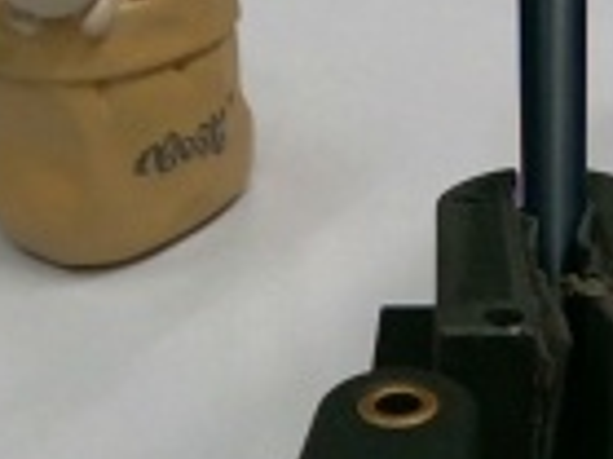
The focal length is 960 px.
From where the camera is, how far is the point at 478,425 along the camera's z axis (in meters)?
0.070

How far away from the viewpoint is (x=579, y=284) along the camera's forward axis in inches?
3.33

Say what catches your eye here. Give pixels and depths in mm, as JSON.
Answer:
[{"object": "holder", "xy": [103, 94], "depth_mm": 267}]

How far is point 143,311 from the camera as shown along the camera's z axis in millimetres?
280

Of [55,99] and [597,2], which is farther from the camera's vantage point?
[597,2]

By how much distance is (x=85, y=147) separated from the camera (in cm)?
27.3

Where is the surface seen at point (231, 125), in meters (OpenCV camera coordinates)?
(-0.022, -0.032, 0.302)

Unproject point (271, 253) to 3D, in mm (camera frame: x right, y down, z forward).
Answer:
(-10, 7, 299)

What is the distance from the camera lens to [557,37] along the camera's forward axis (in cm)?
8.7

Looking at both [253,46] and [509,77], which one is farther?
[253,46]

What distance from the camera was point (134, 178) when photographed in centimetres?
28.1

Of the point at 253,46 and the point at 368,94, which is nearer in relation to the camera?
the point at 368,94

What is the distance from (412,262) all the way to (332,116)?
3.80 inches

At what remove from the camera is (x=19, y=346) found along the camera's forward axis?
10.65 inches

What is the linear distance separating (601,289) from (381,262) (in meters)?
0.211

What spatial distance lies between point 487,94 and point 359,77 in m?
0.054

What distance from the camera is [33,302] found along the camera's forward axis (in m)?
0.287

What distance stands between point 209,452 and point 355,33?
0.814 feet
